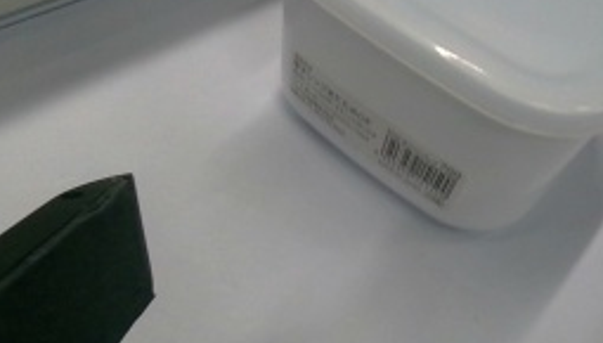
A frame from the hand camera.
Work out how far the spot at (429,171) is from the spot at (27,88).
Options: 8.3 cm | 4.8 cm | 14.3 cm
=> 14.3 cm
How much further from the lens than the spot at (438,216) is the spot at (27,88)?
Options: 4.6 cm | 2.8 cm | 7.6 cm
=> 2.8 cm
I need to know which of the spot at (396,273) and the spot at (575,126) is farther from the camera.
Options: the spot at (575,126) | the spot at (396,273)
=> the spot at (396,273)
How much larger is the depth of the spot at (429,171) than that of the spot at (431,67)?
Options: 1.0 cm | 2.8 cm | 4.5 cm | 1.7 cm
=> 2.8 cm
